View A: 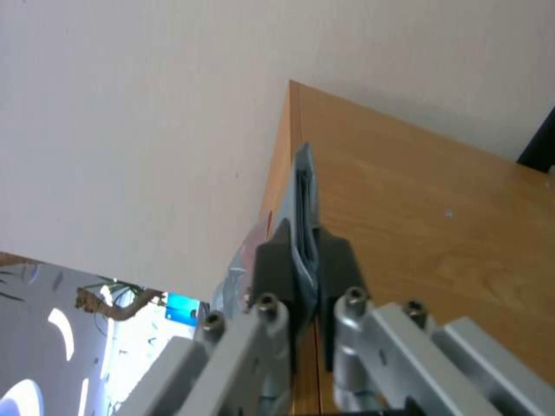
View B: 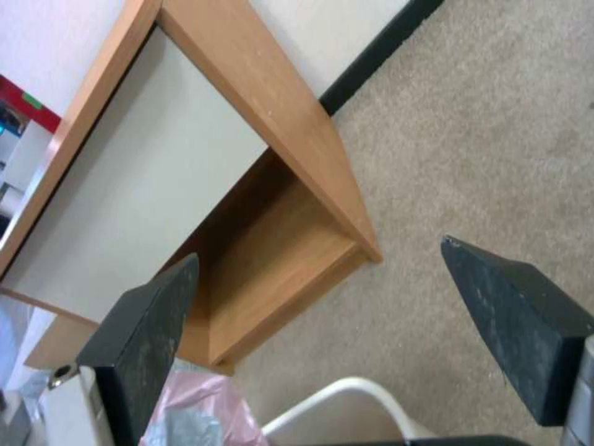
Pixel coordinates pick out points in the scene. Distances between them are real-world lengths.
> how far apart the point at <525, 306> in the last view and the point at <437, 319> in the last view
15.7 inches
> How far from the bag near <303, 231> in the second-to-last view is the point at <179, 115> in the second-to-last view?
13.4 inches
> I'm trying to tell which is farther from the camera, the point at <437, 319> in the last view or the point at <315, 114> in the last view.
the point at <315, 114> in the last view
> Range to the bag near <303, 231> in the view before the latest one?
4.8 inches
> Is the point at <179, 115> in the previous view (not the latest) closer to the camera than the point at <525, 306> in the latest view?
no
